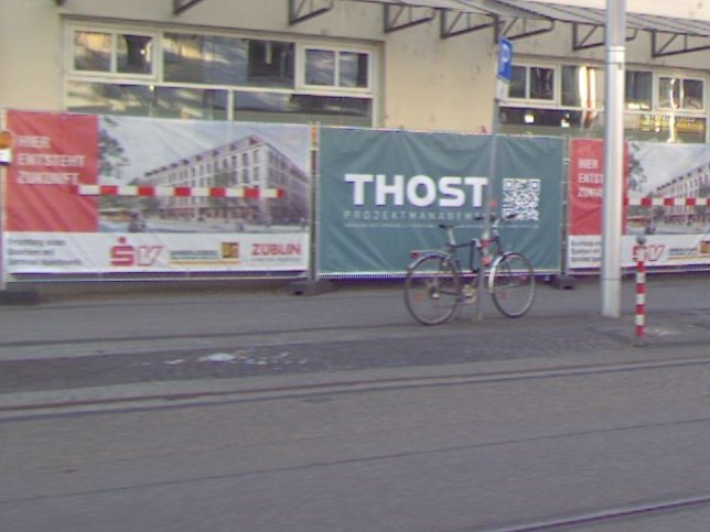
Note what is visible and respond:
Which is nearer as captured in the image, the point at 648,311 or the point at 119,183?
the point at 648,311

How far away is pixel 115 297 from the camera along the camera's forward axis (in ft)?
40.4

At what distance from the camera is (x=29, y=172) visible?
499 inches

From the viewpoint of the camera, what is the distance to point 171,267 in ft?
44.4

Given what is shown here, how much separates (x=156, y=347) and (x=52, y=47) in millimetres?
4928

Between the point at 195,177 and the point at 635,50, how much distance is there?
691cm

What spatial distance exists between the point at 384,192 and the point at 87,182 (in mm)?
3488

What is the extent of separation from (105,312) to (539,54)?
723 cm

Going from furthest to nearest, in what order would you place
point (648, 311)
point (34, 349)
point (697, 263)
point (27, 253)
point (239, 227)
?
point (697, 263)
point (239, 227)
point (27, 253)
point (648, 311)
point (34, 349)

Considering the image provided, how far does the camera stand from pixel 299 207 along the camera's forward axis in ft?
44.7

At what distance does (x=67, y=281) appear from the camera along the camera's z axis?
13184mm

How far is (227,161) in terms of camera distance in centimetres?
1330

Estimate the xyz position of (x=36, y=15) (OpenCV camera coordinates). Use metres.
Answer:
(-3.52, -2.74, 12.90)

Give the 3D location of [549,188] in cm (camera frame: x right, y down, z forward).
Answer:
(267, -100, 1462)

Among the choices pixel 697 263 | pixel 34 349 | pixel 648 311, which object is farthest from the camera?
pixel 697 263

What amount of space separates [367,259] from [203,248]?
2023 millimetres

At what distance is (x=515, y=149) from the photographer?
47.3 ft

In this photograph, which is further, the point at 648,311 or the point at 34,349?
the point at 648,311

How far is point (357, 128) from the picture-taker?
13825 millimetres

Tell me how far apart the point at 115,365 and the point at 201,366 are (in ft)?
2.13

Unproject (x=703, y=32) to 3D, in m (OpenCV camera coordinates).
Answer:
(5.44, -3.51, 16.19)

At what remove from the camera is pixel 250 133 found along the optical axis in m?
13.4

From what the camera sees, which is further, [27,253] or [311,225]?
[311,225]
